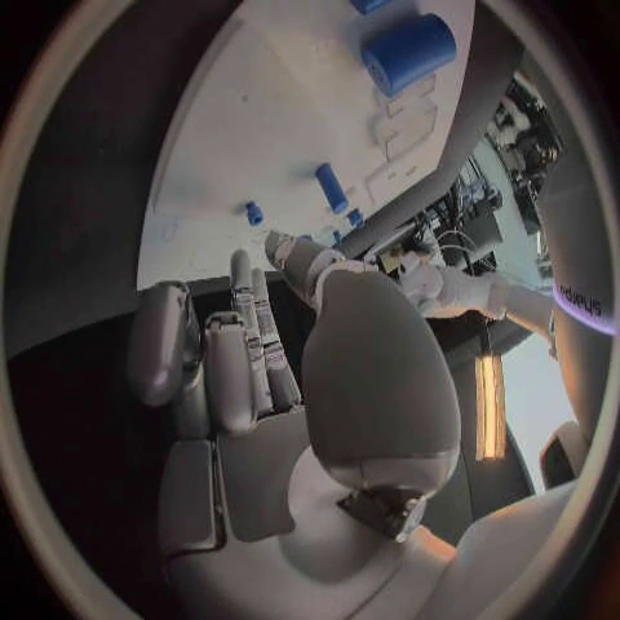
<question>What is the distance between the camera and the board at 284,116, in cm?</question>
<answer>~8.9 centimeters</answer>
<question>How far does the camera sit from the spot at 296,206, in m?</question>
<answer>~0.193 meters</answer>
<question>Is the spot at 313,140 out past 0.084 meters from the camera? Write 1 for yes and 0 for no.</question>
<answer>1</answer>
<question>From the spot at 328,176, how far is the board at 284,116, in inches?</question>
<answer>~2.6 inches</answer>
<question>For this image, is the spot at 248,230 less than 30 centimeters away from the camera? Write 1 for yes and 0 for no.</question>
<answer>1</answer>
